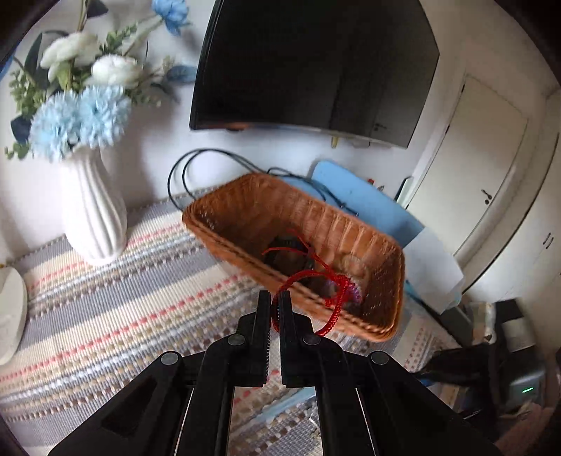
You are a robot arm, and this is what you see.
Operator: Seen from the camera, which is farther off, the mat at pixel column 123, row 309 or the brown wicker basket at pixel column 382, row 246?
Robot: the brown wicker basket
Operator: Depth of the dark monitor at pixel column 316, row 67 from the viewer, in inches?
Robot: 9.9in
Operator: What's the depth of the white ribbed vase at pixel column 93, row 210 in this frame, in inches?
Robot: 6.9in
